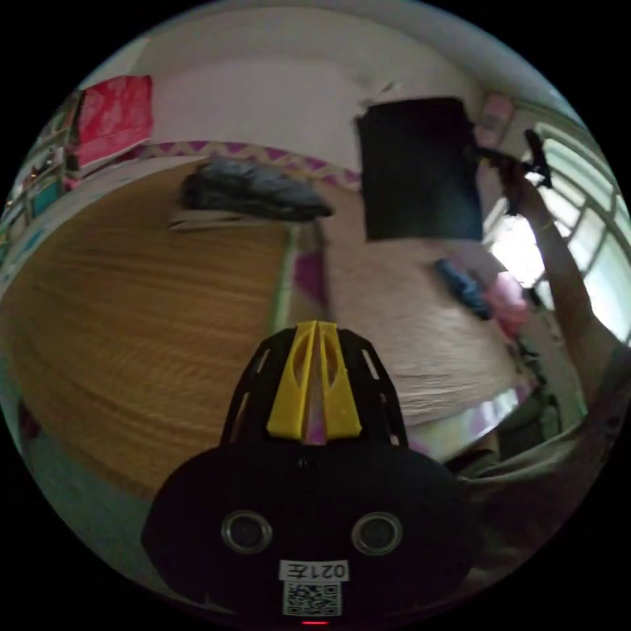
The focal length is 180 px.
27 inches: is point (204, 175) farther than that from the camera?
no
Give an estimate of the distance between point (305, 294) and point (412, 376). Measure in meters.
around 0.208 meters
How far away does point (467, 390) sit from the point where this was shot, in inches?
around 11.1 inches
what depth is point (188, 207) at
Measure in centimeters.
around 30.4 centimeters
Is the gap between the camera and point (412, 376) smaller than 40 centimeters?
yes
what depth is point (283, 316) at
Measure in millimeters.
around 237 millimeters
